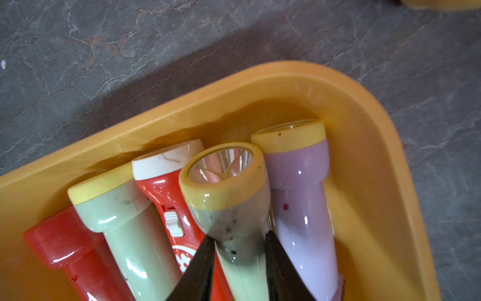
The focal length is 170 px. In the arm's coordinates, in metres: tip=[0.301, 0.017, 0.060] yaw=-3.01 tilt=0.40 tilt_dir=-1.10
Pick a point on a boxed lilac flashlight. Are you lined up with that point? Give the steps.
Boxed lilac flashlight: pixel (298, 182)
Going straight down, the gripper lands at: (238, 243)
Gap right in the picture ≈ 0.032 m
Gap up in the picture ≈ 0.032 m
Picture right, in the arm's axes = (cos(yaw), sin(yaw)) = (cos(-3.01), sin(-3.01)) = (-0.991, -0.131)
Picture up, in the arm's axes = (-sin(yaw), cos(yaw)) = (0.131, -0.991)
Move = gap right * picture right + gap up * picture up = 0.032 * (-0.991, -0.131) + 0.032 * (0.131, -0.991) = (-0.028, -0.036) m
New position = tip + move = (0.301, 0.017) + (-0.028, -0.036) = (0.273, -0.019) m
Distance to move = sqrt((-0.028)^2 + (-0.036)^2) = 0.046 m
Lined up (within 0.02 m)? 0.046 >= 0.02, so no
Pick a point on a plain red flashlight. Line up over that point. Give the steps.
Plain red flashlight: pixel (65, 241)
Going straight down, the gripper lands at: (238, 243)
Gap right in the picture ≈ -0.119 m
Gap up in the picture ≈ -0.012 m
Picture right, in the arm's axes = (cos(yaw), sin(yaw)) = (cos(-3.01), sin(-3.01)) = (-0.991, -0.131)
Picture up, in the arm's axes = (-sin(yaw), cos(yaw)) = (0.131, -0.991)
Move = gap right * picture right + gap up * picture up = -0.119 * (-0.991, -0.131) + (-0.012) * (0.131, -0.991) = (0.116, 0.027) m
New position = tip + move = (0.301, 0.017) + (0.116, 0.027) = (0.417, 0.044) m
Distance to move = sqrt(0.116^2 + 0.027^2) = 0.119 m
Lined up already (within 0.02 m)? 0.119 >= 0.02, so no
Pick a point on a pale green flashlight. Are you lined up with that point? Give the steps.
Pale green flashlight: pixel (223, 188)
Going straight down, the gripper lands at: (238, 243)
Gap right in the picture ≈ -0.004 m
Gap up in the picture ≈ 0.036 m
Picture right, in the arm's axes = (cos(yaw), sin(yaw)) = (cos(-3.01), sin(-3.01)) = (-0.991, -0.131)
Picture up, in the arm's axes = (-sin(yaw), cos(yaw)) = (0.131, -0.991)
Move = gap right * picture right + gap up * picture up = -0.004 * (-0.991, -0.131) + 0.036 * (0.131, -0.991) = (0.009, -0.035) m
New position = tip + move = (0.301, 0.017) + (0.009, -0.035) = (0.310, -0.018) m
Distance to move = sqrt(0.009^2 + (-0.035)^2) = 0.036 m
Lined up (within 0.02 m)? 0.036 >= 0.02, so no
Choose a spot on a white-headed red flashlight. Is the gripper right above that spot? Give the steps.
White-headed red flashlight: pixel (161, 188)
Going straight down, the gripper lands at: (238, 243)
Gap right in the picture ≈ -0.048 m
Gap up in the picture ≈ 0.027 m
Picture right, in the arm's axes = (cos(yaw), sin(yaw)) = (cos(-3.01), sin(-3.01)) = (-0.991, -0.131)
Picture up, in the arm's axes = (-sin(yaw), cos(yaw)) = (0.131, -0.991)
Move = gap right * picture right + gap up * picture up = -0.048 * (-0.991, -0.131) + 0.027 * (0.131, -0.991) = (0.051, -0.020) m
New position = tip + move = (0.301, 0.017) + (0.051, -0.020) = (0.352, -0.003) m
Distance to move = sqrt(0.051^2 + (-0.020)^2) = 0.055 m
Lined up (within 0.02 m)? 0.055 >= 0.02, so no
